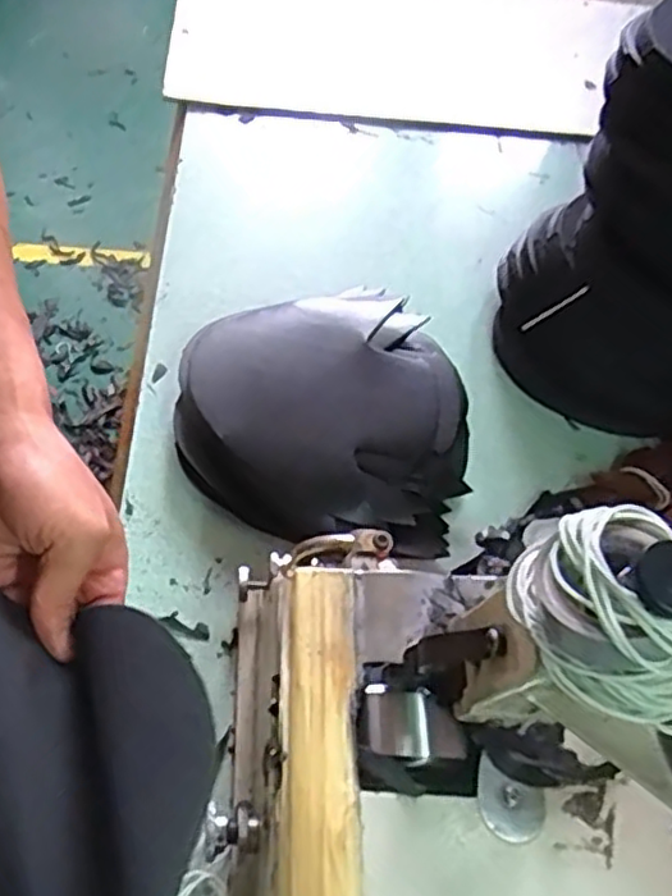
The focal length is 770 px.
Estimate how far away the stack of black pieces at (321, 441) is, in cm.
63.3
